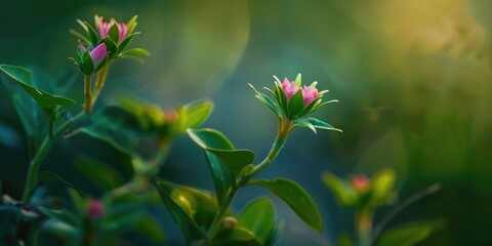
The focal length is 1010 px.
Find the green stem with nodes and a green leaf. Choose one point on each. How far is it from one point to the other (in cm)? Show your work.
Green stem with nodes: pixel (250, 174), depth ≈ 31.6 cm
Green leaf: pixel (294, 200), depth ≈ 32.4 cm
Offset across the image ≈ 1.7 cm
Depth offset = 32.4 − 31.6 = 0.8 cm
Straight-line distance = √(offset across the image² + depth offset²) = √(1.7² + 0.8²) = 1.9 cm
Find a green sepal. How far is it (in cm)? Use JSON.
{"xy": [315, 124], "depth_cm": 31.4}
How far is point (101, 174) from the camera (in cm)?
40.8
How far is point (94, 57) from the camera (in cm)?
30.9
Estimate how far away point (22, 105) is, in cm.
34.5
